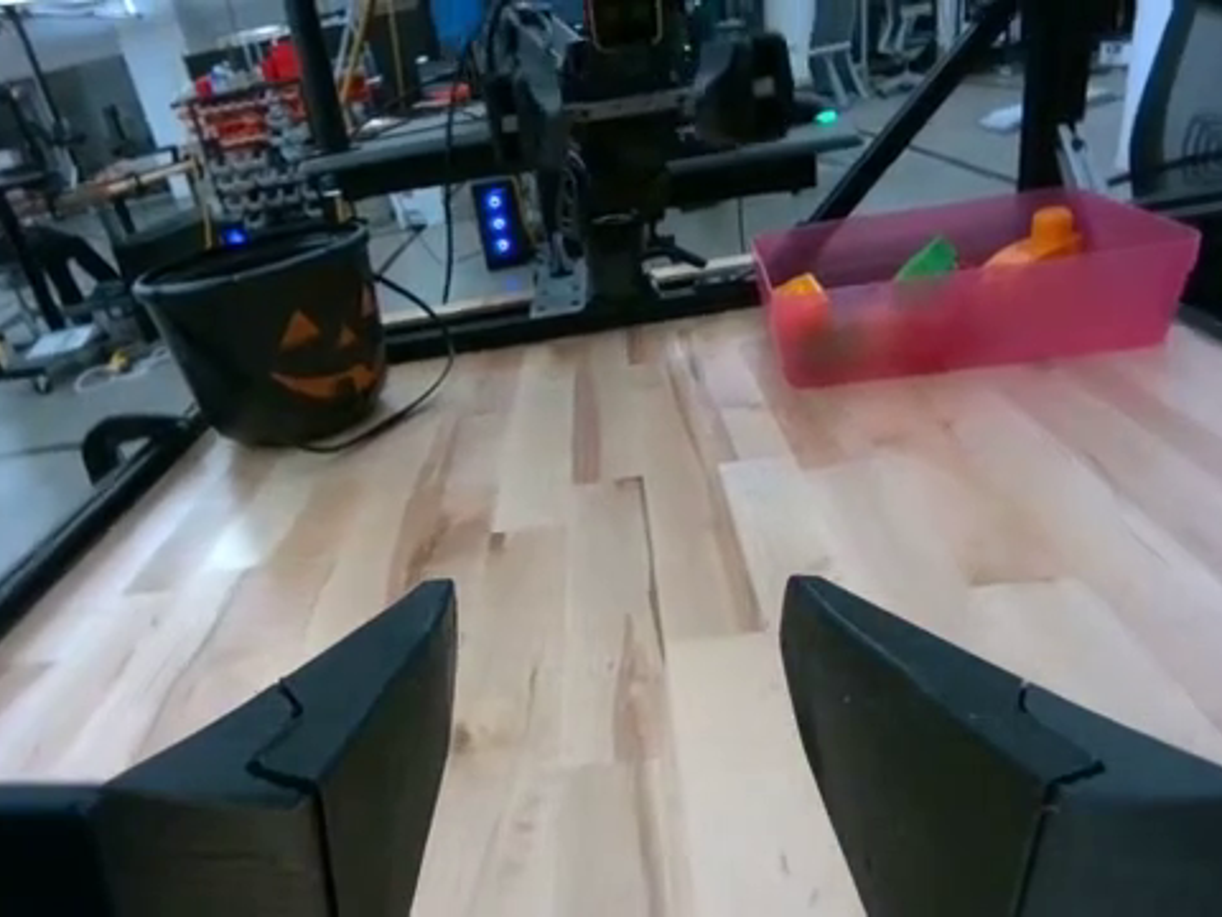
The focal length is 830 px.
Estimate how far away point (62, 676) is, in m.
0.41
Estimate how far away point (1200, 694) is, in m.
0.28
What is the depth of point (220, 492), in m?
0.57
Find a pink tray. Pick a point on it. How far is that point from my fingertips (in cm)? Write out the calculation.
Where the fingertips would meet: pixel (626, 610), depth: about 11.0 cm
Pink tray: pixel (1083, 304), depth: about 50.5 cm
Ahead = object depth - fingertip depth = 50.5 - 11.0 = 39.5 cm
Right of the fingertips: about 31.9 cm
Down from the fingertips: about -11.9 cm
Total distance = sqrt(ahead^2 + right^2 + down^2) = sqrt(39.5^2 + 31.9^2 + (-11.9)^2) = 52.1 cm
